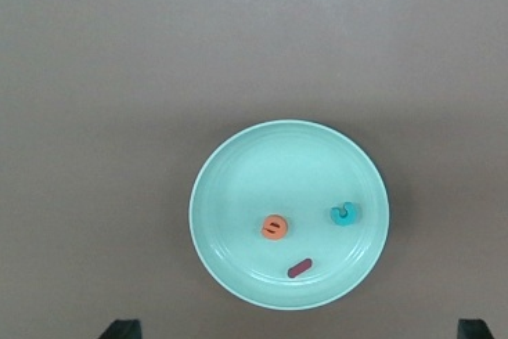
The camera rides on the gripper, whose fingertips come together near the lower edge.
If the hand keeps moving straight where it points, how far until the fingertips are level with the blue plate @ (295, 170) in cm? 38.0 cm along the approach axis.
Gripper pointing at the blue plate @ (295, 170) with under 1.6 cm of offset from its axis? Answer yes or no. no
